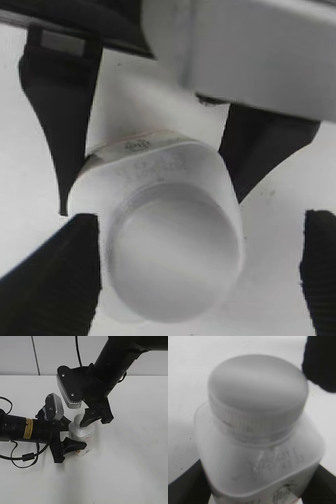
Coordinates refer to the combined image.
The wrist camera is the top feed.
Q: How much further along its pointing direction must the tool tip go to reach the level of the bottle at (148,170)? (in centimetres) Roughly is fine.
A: 3 centimetres from the fingertips.
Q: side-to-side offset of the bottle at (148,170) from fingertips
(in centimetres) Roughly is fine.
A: Around 2 centimetres to the left.
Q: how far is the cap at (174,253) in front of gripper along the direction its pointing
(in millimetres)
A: That'd be 6 millimetres.
